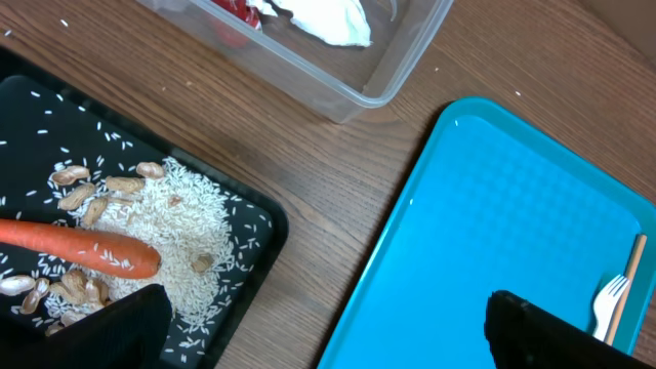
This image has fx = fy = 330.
How far is the carrot seen at (83, 246) from where the fingertips are?
(A) 0.48 m
(B) 0.24 m
Answer: B
How far in front of the end effector tip, along its axis, is the black tray seen at (24, 78)?
(A) 0.39 m
(B) 0.11 m
(C) 0.21 m
Answer: C
What left-right and up-down translation of the end effector aligns it with the black tray seen at (24, 78), leaving depth alone?
(A) 0.25 m to the right; 0.03 m up
(B) 0.25 m to the left; 0.03 m down
(C) 0.25 m to the left; 0.03 m up
(D) 0.25 m to the right; 0.03 m down
Answer: C
